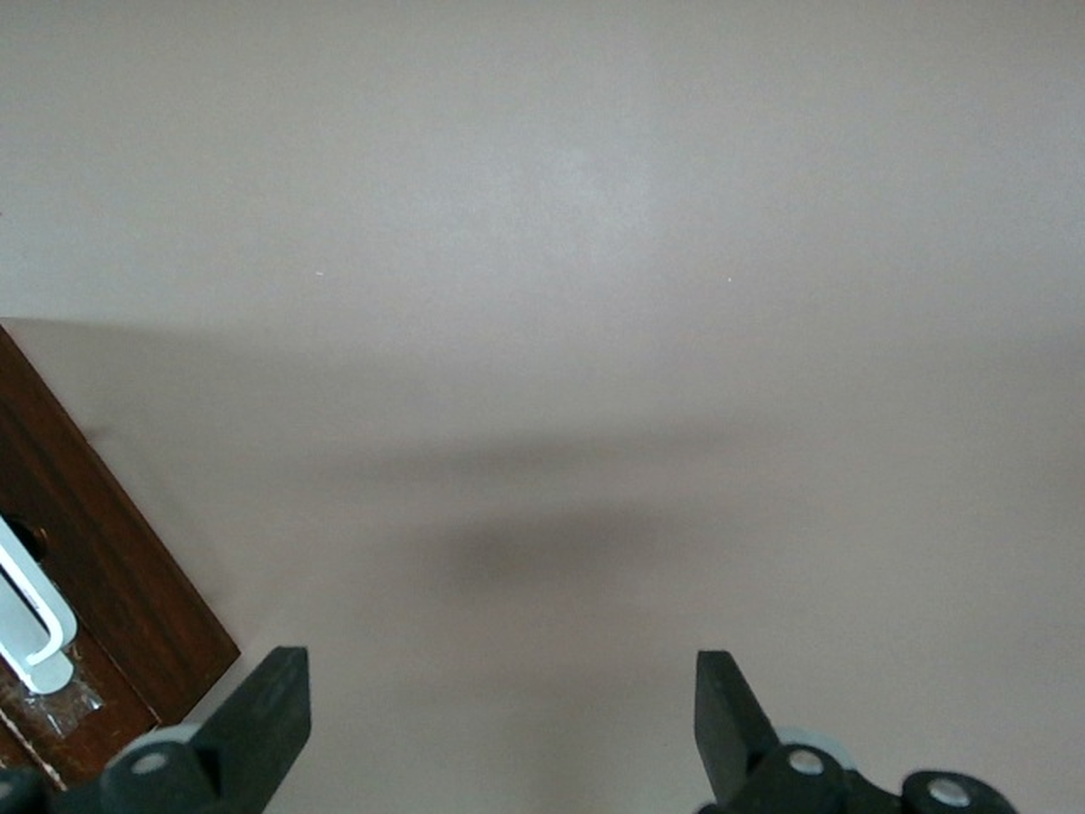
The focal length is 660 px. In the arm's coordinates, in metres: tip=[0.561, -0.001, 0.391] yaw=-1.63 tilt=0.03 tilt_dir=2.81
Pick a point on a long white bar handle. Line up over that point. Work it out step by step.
Long white bar handle: at (39, 623)
Where the gripper would land: (533, 390)
Gap right in the image ≈ -0.306 m
Gap up in the image ≈ -0.118 m
Image right, in the arm's axes = (cos(yaw), sin(yaw)) = (cos(-1.63), sin(-1.63)) = (-0.059, -0.998)
Image up, in the arm's axes = (-sin(yaw), cos(yaw)) = (0.998, -0.059)
Move = gap right · image right + gap up · image up = -0.306 · (-0.059, -0.998) + (-0.118) · (0.998, -0.059) = (-0.100, 0.312) m
Target = tip + move = (0.561, -0.001) + (-0.100, 0.312) = (0.461, 0.311) m
Distance to move = √((-0.100)² + 0.312²) = 0.328 m
Lined up before the move (within 0.02 m)? 0.328 ≥ 0.02, so no
